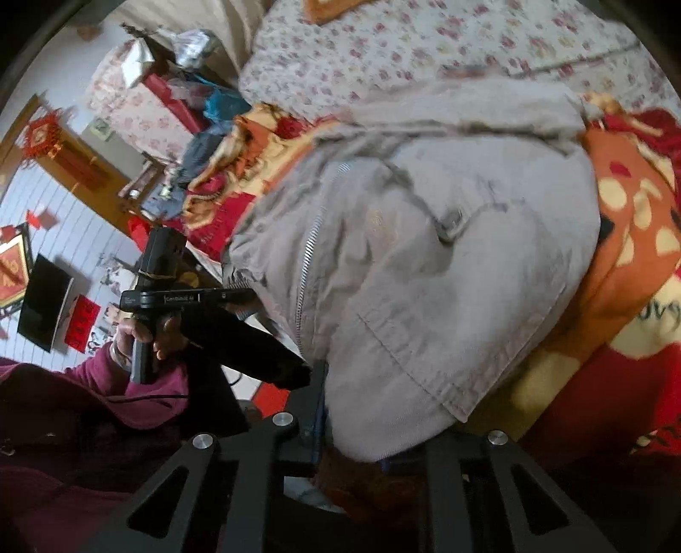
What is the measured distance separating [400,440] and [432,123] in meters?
0.331

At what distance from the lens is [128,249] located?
4.990 ft

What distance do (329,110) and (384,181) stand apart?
633mm

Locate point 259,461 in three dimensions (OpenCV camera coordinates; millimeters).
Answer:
(-24, 46, 63)

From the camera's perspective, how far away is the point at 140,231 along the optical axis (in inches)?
52.23

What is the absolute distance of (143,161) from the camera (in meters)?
1.179

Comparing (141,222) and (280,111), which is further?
(141,222)

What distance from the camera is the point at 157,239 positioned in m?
0.248

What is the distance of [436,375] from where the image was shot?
0.254 feet

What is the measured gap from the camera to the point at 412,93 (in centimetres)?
29.9

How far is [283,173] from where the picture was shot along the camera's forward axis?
0.478m

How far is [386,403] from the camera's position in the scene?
7.9 cm

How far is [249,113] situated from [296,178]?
0.623m

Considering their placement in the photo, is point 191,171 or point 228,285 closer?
point 228,285

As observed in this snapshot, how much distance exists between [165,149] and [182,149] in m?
0.140

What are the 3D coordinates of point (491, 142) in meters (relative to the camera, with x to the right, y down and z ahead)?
(0.144, -0.154, 0.191)

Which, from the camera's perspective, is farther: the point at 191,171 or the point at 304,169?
the point at 191,171

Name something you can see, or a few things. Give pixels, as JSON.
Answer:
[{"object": "bed", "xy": [425, 38]}, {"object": "beige jacket", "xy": [425, 264]}]
